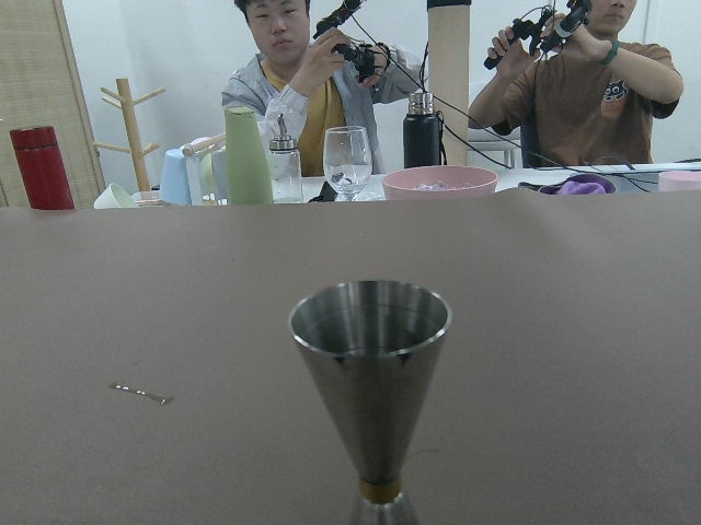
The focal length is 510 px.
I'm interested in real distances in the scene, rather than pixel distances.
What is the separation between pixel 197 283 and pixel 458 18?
981mm

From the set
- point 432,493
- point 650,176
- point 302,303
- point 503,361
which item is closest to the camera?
point 302,303

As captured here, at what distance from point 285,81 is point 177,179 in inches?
25.39

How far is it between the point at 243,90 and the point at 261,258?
102.7 centimetres

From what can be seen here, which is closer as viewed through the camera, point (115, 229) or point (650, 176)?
point (115, 229)

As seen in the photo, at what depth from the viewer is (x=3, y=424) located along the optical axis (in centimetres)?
29.8

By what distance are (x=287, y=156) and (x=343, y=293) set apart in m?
0.81

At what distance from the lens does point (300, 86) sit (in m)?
1.21

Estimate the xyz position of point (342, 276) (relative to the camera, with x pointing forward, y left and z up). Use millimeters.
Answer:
(479, 8, -10)

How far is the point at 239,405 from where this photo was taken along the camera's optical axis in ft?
0.99

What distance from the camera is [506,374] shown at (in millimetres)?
314

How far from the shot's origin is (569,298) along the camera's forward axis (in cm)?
40.6

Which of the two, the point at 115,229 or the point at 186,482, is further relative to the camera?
the point at 115,229

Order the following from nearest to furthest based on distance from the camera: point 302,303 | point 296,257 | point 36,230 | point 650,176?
point 302,303, point 296,257, point 36,230, point 650,176

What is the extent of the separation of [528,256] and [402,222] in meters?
0.17

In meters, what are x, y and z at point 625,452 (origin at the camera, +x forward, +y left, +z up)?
(0.248, -0.134, -0.091)

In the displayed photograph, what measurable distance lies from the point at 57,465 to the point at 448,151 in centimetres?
115.0

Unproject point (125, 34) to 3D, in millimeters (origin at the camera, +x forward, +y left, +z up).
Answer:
(2526, 1123, 1151)

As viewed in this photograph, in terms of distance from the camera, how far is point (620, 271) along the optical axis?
0.45 meters

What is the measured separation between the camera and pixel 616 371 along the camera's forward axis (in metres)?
0.31

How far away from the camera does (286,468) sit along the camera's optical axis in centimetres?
25.2

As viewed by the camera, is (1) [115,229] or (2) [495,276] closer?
(2) [495,276]

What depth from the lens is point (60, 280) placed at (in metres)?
0.51
